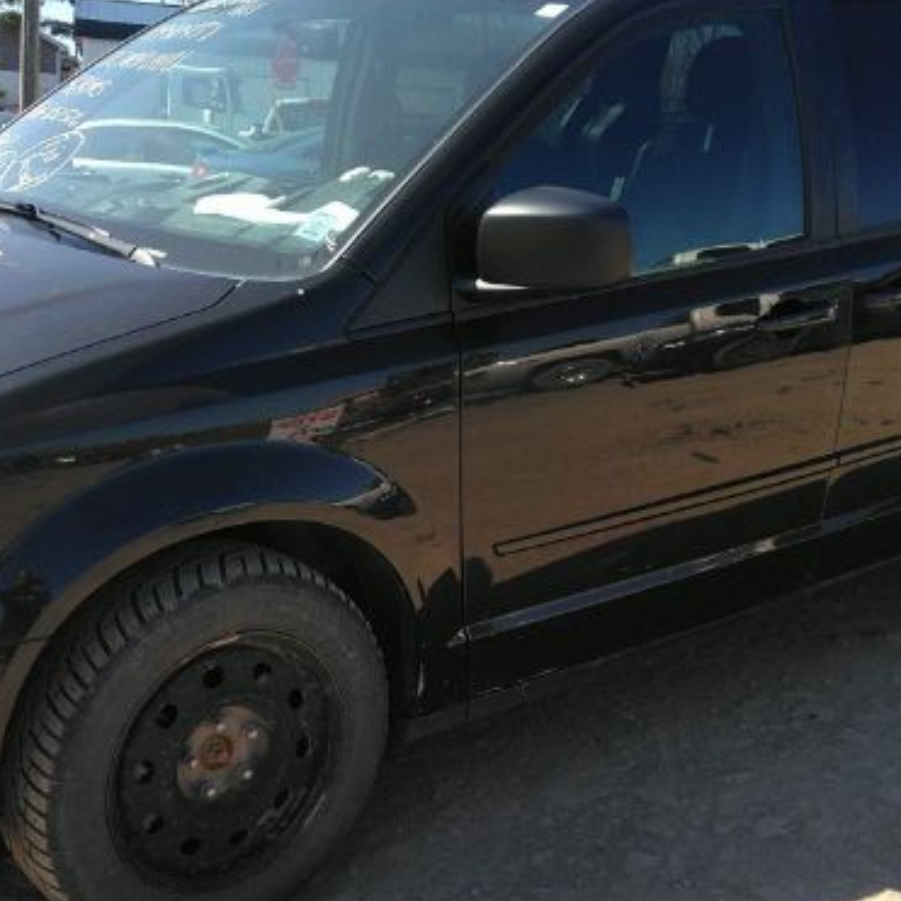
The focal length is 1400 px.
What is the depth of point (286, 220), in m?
2.889
